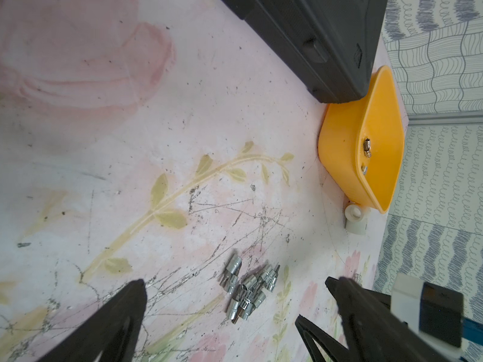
fingers to the black ribbed tool case near <315, 46> forward along the approach axis - 15.8 centimetres.
the yellow storage box near <341, 150> distance along gripper axis - 20.5 centimetres.
the small white fitting near <354, 219> L-R distance from jaws - Right by 22.8 centimetres.
approach-axis distance from the fingertips to the small white fitting near <354, 219> - 26.5 centimetres.
required lateral move for the black ribbed tool case near <315, 46> - Right.
the yellow storage box near <341, 150> lateral position vs fingertips - Right by 13.9 centimetres.
vertical end effector jog to the black ribbed tool case near <315, 46> in wrist frame - Up by 10.4 centimetres.
